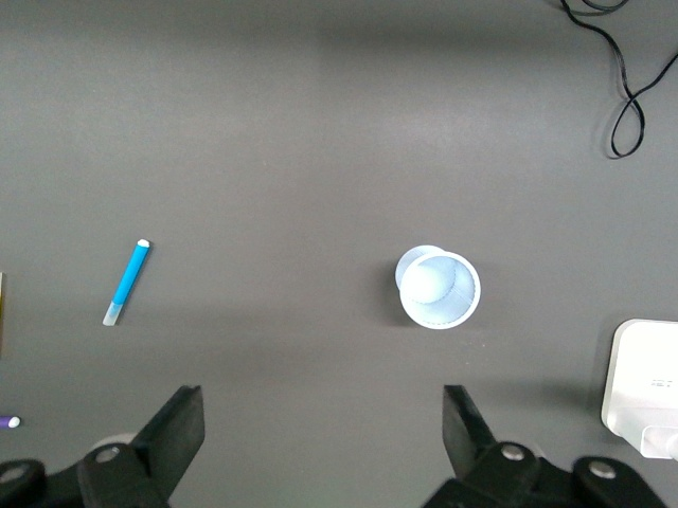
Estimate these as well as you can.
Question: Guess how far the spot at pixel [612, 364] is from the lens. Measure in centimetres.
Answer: Approx. 56 cm.

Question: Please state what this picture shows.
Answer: The picture shows a grey surface holding a pale cup, a blue marker, a black cable and a white object with rounded corners, with black gripper fingers at the bottom edge.

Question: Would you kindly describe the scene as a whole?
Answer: A plain grey surface is seen from above, with a pale, empty-looking cup right of the centre and a blue marker lying to its left. A black cable curls in the upper right, a white object with rounded corners sits at the right edge, and a purple-and-white tip and a thin yellowish item are partly visible at the left edge. Two dark gripper fingers extend into view from the bottom.

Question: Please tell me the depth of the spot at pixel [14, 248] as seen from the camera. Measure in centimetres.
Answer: Approx. 56 cm.

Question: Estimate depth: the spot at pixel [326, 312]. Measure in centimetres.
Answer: Approx. 56 cm.

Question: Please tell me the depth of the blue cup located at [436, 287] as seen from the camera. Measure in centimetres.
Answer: Approx. 54 cm.

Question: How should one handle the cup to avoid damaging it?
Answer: It should be gripped gently by its sides, without squeezing hard.

